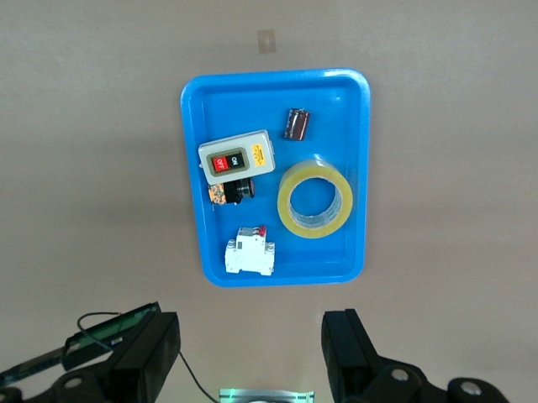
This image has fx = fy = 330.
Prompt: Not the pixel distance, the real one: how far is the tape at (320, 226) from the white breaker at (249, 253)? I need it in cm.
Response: Close to 12.0 centimetres.

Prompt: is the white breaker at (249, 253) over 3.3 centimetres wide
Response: yes

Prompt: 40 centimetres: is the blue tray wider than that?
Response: no

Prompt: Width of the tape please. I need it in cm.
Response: Somewhere near 10.8 centimetres.

